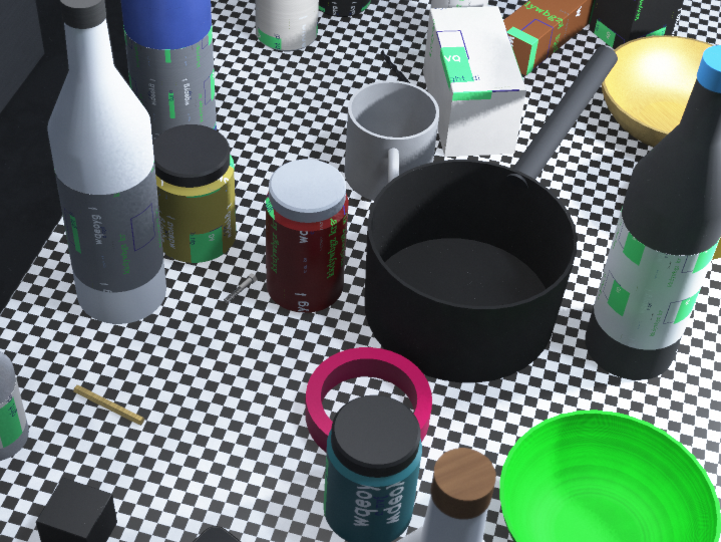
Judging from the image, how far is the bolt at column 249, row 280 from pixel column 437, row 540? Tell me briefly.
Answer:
Around 48.8 centimetres.
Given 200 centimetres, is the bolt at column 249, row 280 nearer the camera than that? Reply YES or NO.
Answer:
YES
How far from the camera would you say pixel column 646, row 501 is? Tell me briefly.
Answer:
About 93.1 centimetres.
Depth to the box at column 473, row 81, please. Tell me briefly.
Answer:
Around 115.0 centimetres.
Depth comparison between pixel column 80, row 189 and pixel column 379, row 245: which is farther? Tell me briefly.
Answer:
My answer is pixel column 379, row 245.
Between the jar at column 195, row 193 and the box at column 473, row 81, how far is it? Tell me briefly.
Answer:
They're about 29.8 centimetres apart.
